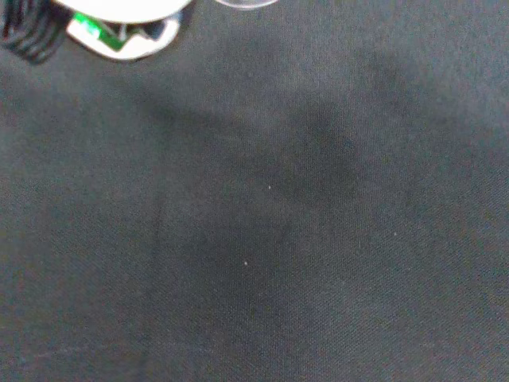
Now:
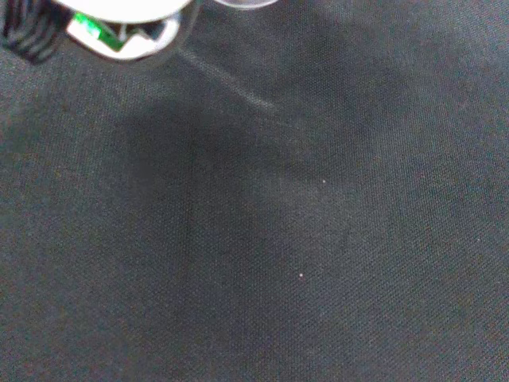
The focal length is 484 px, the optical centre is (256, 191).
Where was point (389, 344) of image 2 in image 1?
[315, 319]
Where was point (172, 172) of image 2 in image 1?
[149, 182]
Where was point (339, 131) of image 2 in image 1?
[287, 146]
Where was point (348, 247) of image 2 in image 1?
[288, 242]
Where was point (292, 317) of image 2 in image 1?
[240, 298]
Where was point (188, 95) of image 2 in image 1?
[164, 118]
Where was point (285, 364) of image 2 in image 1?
[233, 333]
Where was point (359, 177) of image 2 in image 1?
[301, 185]
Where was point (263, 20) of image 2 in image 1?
[229, 49]
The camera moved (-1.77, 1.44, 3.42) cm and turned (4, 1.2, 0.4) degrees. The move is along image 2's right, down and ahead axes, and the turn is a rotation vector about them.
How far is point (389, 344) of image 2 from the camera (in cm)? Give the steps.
Same point in image 1: (315, 319)
Lens distortion: small
Corrected for the turn = (315, 319) rotated by (-4, -1.2, -0.4) degrees = (307, 355)
Parallax in x = 307 - 389 = -82 px
Pixels from centre = 307 - 256 = 51 px
Depth = (focal length * move right - pixels from centre * move ahead) / parallax = (484 * (-1.77) - 51 * 3.42) / (-82) = (-856.68 - 174.42) / (-82) = -1031.1 / (-82) = 12.6 cm
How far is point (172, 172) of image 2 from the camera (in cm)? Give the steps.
Same point in image 1: (149, 182)
Lens distortion: small
Corrected for the turn = (149, 182) rotated by (-4, -1.2, -0.4) degrees = (138, 217)
Parallax in y = 217 - 172 = 45 px
Pixels from centre = 217 - 191 = 26 px
Depth = (focal length * move down - pixels from centre * move ahead) / parallax = (484 * 1.44 - 26 * 3.42) / 45 = (696.96 - 88.92) / 45 = 608.04 / 45 = 13.5 cm
